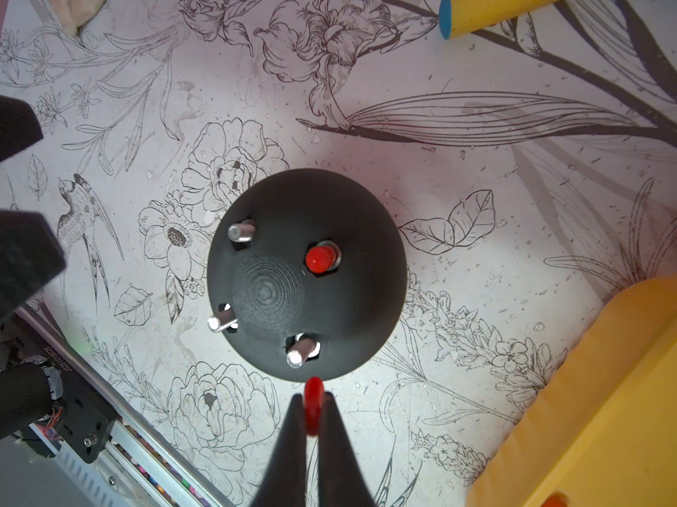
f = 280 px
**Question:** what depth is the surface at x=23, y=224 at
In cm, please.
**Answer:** 5.5

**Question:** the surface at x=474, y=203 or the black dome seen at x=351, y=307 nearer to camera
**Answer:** black dome seen at x=351, y=307

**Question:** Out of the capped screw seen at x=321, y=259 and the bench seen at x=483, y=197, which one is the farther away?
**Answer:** bench

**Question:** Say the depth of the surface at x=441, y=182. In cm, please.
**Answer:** 21.7

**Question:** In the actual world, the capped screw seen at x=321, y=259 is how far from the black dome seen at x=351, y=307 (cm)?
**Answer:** 2.7

